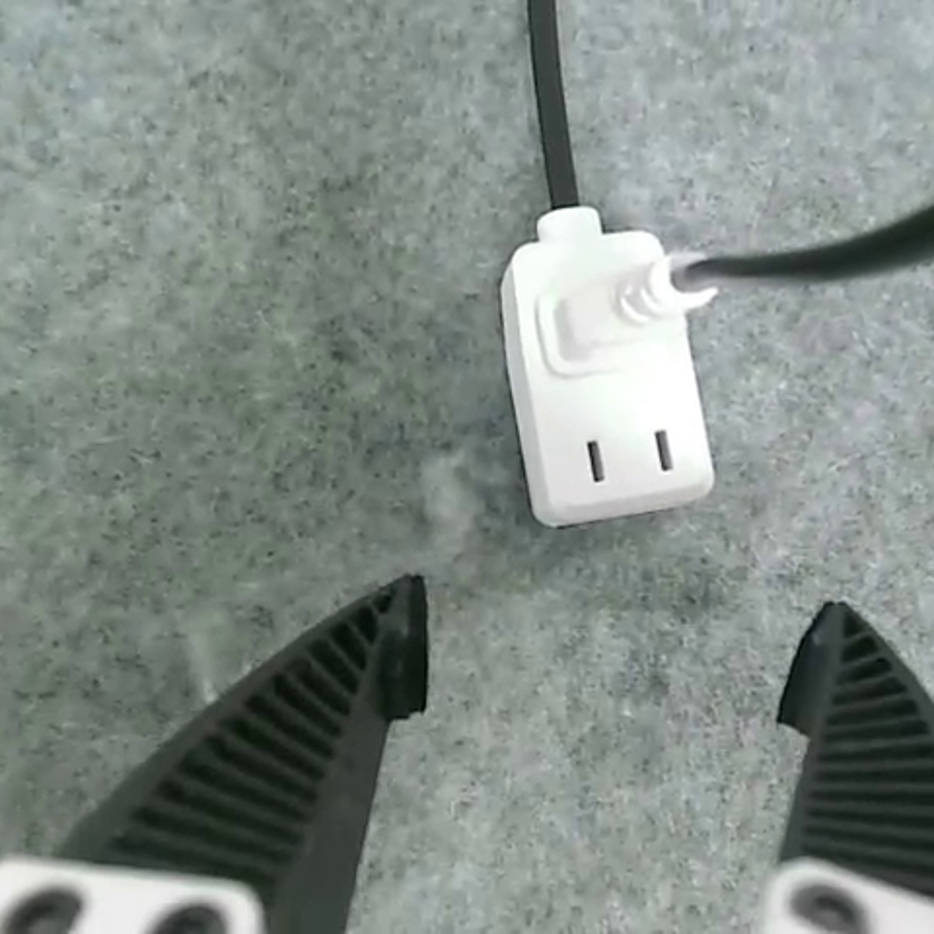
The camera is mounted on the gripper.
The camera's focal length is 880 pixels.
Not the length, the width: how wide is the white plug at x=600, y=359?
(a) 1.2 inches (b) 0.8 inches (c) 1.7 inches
a
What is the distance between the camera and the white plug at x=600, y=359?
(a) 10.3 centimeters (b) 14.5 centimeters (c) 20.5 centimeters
b
